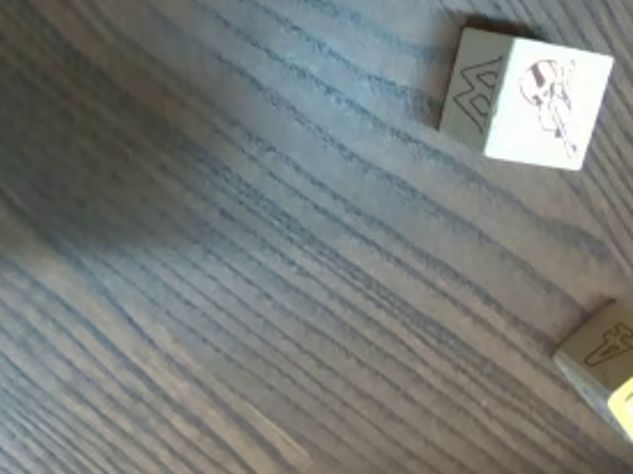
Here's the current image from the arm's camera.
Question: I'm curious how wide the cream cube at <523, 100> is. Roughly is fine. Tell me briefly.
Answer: Close to 4cm.

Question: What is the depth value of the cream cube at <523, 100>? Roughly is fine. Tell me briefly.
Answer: The depth is 19cm.

